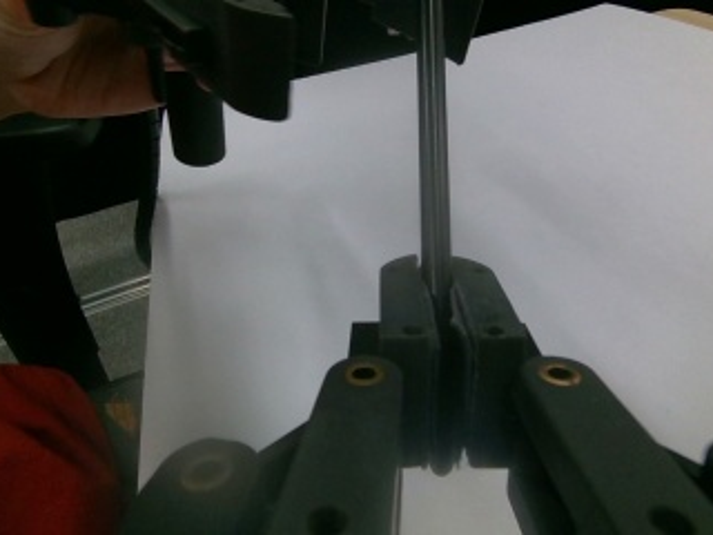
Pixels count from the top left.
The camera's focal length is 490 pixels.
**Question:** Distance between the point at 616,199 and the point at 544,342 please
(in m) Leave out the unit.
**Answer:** 0.115

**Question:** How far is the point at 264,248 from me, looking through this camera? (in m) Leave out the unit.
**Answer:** 0.287

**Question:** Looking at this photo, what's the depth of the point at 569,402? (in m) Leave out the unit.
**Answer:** 0.063

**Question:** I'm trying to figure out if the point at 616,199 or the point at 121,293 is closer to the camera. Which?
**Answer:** point at 616,199

